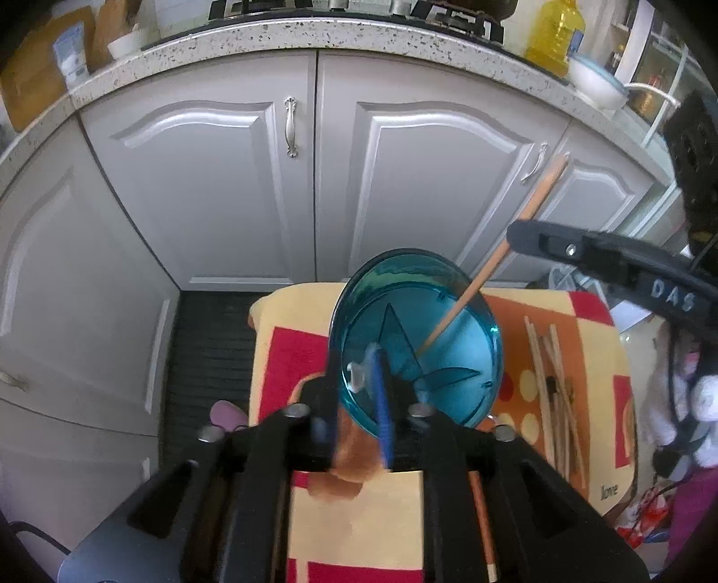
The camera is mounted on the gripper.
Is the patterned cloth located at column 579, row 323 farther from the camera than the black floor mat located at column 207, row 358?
No
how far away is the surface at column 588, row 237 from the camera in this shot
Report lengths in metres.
0.091 metres
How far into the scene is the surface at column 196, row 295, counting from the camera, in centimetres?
80.9 centimetres
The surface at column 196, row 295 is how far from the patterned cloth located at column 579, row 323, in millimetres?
1003 millimetres
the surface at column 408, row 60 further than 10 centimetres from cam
Yes
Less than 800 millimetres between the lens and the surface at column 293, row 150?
Yes
